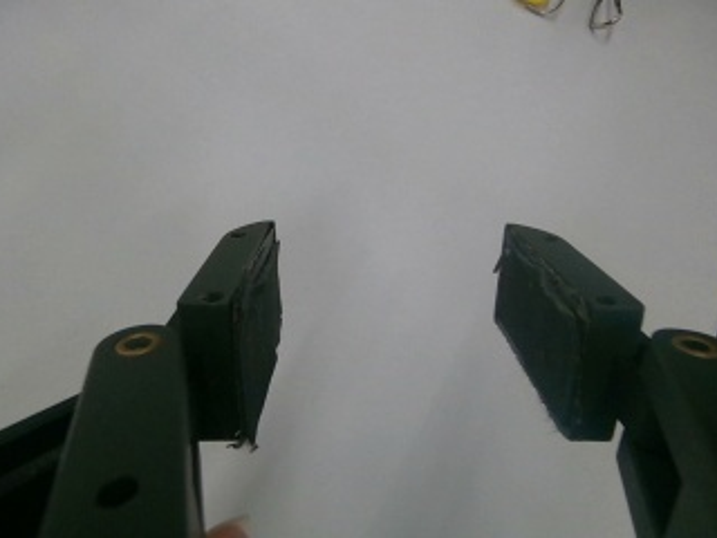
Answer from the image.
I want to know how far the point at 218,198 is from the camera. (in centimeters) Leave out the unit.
17.3

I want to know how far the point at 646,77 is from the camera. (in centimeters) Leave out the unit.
23.5

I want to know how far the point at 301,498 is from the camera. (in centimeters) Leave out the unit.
15.2

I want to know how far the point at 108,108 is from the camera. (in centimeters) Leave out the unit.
17.3

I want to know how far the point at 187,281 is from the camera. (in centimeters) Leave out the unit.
16.2

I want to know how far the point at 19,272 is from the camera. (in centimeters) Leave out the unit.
15.2

